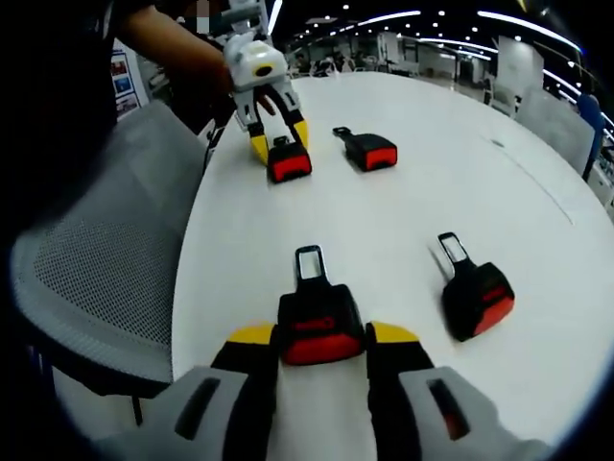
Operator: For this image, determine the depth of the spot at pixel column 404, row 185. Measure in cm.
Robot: 20.7
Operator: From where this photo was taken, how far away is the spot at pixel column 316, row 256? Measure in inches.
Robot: 6.4
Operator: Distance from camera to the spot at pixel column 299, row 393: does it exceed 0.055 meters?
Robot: Yes.
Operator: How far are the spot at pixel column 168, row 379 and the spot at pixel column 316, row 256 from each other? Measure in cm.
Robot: 17.4
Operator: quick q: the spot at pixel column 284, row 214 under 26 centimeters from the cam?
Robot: Yes.
